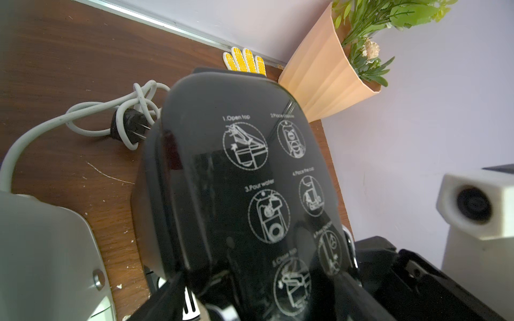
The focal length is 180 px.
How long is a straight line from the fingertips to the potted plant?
about 14.7 in

